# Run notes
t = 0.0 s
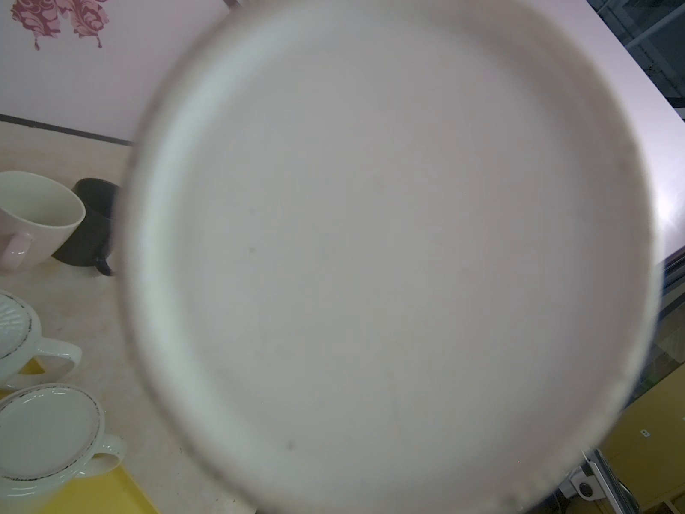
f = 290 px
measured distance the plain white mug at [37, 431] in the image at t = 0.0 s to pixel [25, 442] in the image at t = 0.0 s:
8 millimeters
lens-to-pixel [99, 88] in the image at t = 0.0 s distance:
625 millimeters
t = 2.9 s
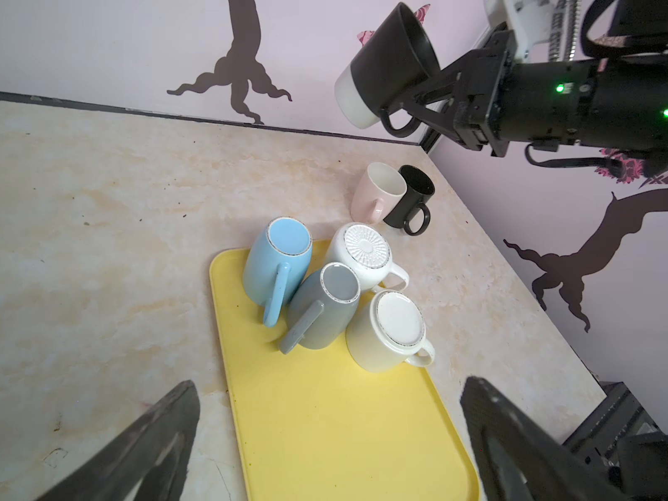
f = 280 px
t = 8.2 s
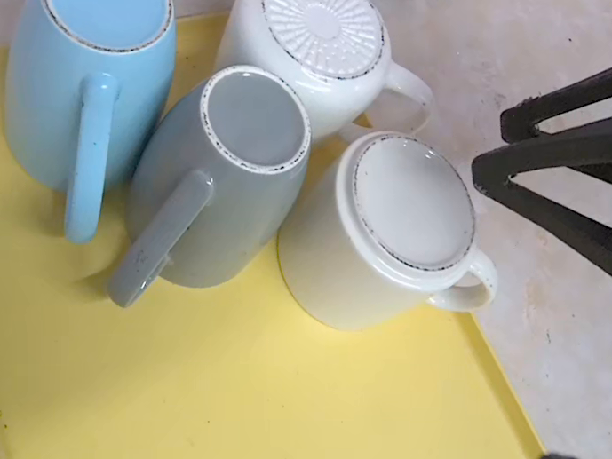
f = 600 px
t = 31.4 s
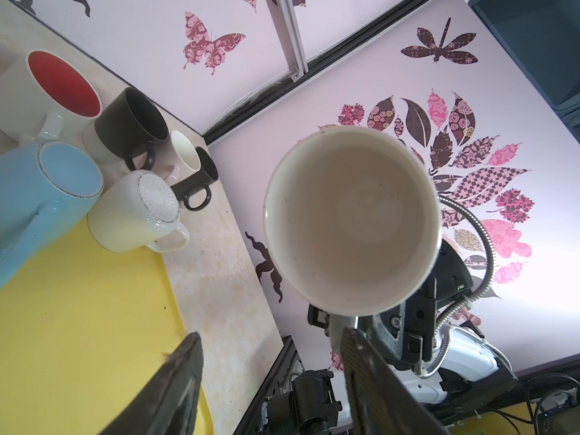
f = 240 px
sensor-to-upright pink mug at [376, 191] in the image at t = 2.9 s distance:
479 millimeters
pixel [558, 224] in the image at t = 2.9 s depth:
659 millimeters
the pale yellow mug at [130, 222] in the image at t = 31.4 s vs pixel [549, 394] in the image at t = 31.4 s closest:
The pale yellow mug at [130, 222] in the image at t = 31.4 s
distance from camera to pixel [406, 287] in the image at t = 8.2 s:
293 millimeters
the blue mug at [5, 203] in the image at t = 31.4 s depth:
178 millimeters
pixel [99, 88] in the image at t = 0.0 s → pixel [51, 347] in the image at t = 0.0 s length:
566 millimeters
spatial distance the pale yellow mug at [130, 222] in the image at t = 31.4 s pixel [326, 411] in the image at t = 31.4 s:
419 millimeters
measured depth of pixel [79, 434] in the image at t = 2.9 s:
259 millimeters
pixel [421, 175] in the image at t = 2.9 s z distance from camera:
578 millimeters
